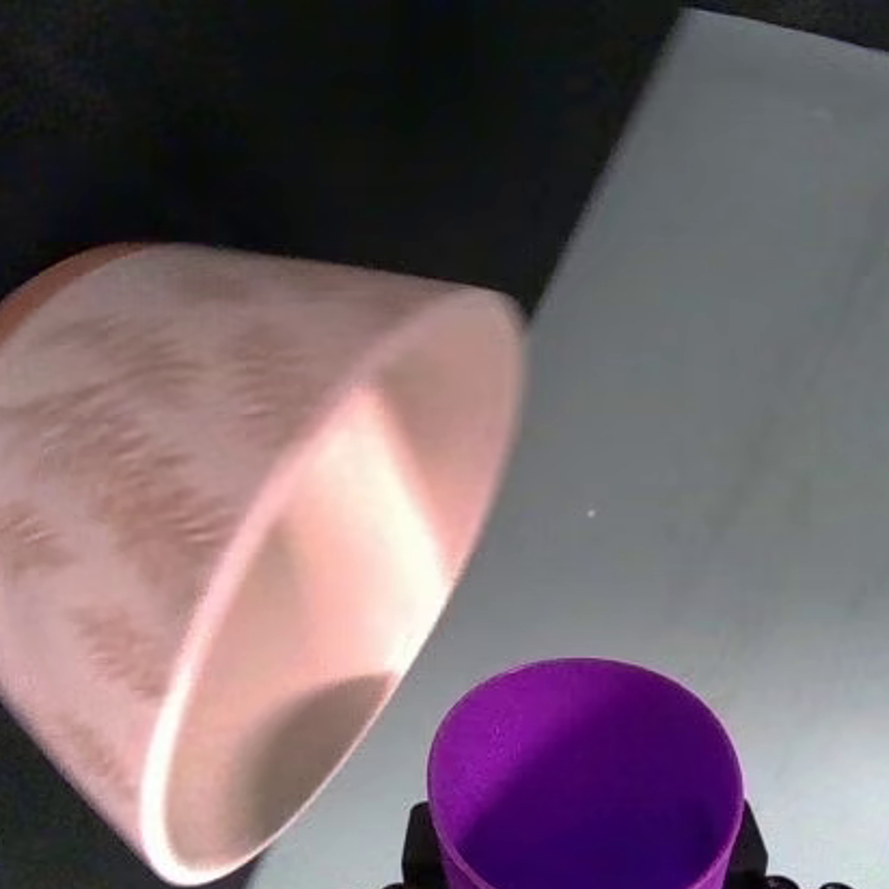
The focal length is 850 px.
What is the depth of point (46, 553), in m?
0.13
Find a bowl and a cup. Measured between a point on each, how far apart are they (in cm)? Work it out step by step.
Bowl: at (91, 475), depth ≈ 13.2 cm
Cup: at (583, 831), depth ≈ 16.4 cm
Difference across the image ≈ 10.4 cm
Depth difference = 16.4 - 13.2 = 3.2 cm
Straight-line distance = √(difference across the image² + depth difference²) = √(10.4² + 3.2²) = 10.9 cm
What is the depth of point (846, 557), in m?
0.71
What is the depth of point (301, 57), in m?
0.20
